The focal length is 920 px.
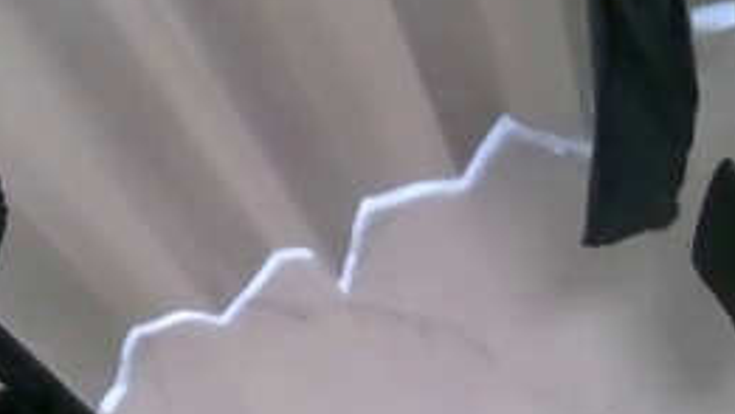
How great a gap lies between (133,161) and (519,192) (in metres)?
0.56

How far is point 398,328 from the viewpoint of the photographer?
1.27m

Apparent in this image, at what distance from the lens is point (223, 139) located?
1165mm

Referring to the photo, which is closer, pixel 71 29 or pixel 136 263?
pixel 71 29

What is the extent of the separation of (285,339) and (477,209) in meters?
0.33

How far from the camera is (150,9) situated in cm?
99.6

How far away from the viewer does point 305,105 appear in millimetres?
1192

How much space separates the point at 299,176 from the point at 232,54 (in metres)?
0.23

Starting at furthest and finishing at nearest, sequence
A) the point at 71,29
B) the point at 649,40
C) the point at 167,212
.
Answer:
1. the point at 167,212
2. the point at 71,29
3. the point at 649,40

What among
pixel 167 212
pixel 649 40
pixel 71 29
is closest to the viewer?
pixel 649 40

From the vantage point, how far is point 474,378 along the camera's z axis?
119.5 centimetres

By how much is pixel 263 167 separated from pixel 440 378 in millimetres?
362

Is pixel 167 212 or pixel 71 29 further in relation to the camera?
pixel 167 212

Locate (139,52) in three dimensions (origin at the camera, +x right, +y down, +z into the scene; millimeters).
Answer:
(-260, -176, 1028)

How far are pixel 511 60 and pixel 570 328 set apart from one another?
378 mm

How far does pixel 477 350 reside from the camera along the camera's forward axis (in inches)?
47.88

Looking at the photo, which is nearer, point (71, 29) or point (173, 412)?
point (71, 29)

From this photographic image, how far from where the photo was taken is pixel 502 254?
4.253 feet

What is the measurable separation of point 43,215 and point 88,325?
0.20 m

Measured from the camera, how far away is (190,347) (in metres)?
1.34

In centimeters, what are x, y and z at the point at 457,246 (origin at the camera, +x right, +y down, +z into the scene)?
(12.5, 5.7, 132.3)

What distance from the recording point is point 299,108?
3.908 ft

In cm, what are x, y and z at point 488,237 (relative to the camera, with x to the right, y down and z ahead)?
(16.8, 4.5, 132.0)
